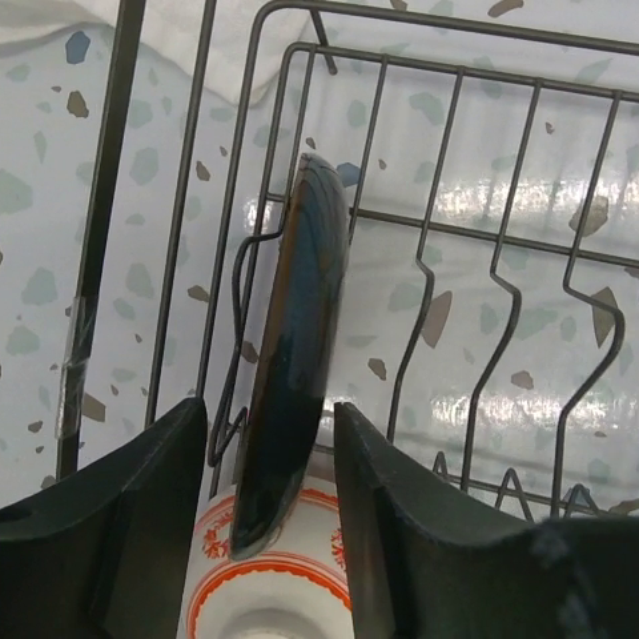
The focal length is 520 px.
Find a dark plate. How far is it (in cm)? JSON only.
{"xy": [290, 385], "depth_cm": 12.5}
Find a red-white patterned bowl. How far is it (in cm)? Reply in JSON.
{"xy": [286, 593], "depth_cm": 20.4}
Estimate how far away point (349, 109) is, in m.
0.234
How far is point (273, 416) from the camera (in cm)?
12.7
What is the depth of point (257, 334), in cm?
26.1
